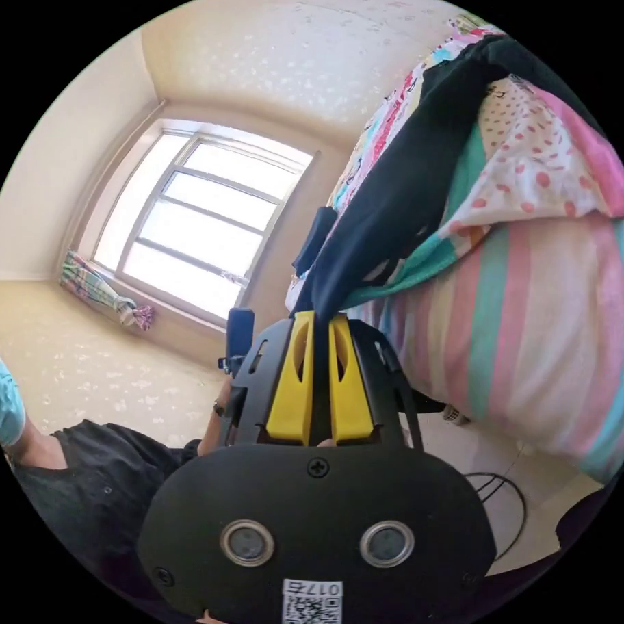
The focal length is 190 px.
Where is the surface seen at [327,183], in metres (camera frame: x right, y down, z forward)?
(0.162, -1.431, 1.863)

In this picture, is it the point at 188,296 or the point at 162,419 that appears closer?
the point at 162,419

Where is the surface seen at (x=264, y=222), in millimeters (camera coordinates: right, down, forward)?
(-554, -1043, 2051)

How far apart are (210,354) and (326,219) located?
170.8cm

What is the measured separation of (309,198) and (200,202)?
1310 mm

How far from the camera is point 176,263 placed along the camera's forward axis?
1.84m

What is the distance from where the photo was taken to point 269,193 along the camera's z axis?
2.04m

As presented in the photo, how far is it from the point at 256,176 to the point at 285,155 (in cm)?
45.2

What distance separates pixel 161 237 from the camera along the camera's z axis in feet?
5.83

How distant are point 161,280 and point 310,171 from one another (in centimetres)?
209.4

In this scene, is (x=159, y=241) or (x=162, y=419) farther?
(x=159, y=241)

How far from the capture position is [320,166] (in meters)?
1.84

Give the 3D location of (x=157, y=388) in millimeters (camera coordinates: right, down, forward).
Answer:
(-1159, 552, 1085)

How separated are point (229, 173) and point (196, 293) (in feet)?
5.07

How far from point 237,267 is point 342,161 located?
1.75 m

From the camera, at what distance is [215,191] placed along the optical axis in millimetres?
1889

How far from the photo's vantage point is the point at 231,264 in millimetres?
1987

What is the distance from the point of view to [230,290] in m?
1.98

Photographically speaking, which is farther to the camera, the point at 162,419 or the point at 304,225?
the point at 304,225

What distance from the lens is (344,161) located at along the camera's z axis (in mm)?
1856

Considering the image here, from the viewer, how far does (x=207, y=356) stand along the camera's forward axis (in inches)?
70.86
